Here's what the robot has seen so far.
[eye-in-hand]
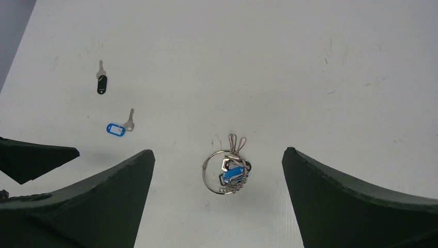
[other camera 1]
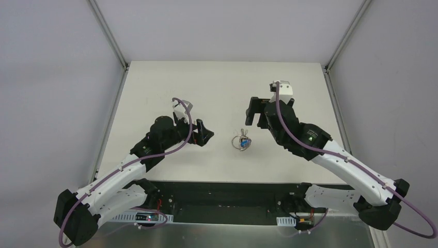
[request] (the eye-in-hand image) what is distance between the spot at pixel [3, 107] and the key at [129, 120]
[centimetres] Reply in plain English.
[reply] The distance is about 38.3 centimetres.
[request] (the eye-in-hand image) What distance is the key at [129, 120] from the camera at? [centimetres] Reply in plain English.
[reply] Close to 48.8 centimetres.
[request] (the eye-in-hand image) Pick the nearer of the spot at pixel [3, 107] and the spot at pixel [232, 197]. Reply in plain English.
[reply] Closer: the spot at pixel [232, 197]
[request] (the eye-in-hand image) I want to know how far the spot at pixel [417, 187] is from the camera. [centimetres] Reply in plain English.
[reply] The spot at pixel [417, 187] sits about 35.0 centimetres away.
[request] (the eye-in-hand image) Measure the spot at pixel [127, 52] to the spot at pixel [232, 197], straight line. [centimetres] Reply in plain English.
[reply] Approximately 42.0 centimetres.
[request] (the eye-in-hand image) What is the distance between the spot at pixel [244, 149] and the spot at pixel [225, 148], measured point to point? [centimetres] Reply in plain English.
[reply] I get 3.9 centimetres.
